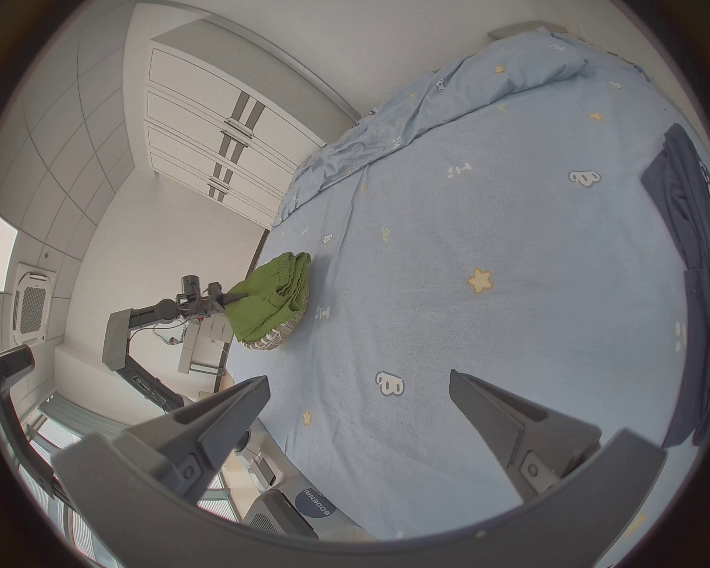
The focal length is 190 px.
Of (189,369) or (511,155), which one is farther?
(189,369)

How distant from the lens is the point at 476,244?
25.2cm

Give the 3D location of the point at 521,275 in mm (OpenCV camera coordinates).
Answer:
(211, -11, 193)

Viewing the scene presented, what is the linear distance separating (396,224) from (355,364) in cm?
28.9

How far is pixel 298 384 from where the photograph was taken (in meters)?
0.421

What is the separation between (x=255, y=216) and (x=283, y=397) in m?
2.224

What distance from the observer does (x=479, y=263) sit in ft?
0.790

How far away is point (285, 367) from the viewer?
49.1cm

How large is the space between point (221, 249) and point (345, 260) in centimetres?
271.1

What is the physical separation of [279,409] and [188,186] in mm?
2692

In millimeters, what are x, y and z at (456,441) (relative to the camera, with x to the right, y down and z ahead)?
(124, 189, 173)

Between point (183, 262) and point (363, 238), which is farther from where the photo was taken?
point (183, 262)

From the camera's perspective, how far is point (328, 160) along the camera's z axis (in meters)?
0.742

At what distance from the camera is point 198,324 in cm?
237.6

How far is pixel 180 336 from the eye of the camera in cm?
223.9

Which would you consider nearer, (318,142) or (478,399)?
(478,399)

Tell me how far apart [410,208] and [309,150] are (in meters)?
1.179

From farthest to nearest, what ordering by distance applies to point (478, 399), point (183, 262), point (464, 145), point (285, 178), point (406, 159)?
1. point (183, 262)
2. point (285, 178)
3. point (406, 159)
4. point (464, 145)
5. point (478, 399)

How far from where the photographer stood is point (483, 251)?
24.1 centimetres

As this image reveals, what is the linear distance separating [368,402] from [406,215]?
0.358 metres

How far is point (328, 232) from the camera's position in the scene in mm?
597

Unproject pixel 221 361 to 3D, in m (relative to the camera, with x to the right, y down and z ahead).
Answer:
(-2.265, 1.303, 2.743)

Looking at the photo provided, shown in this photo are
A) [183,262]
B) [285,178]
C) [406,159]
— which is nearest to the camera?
[406,159]
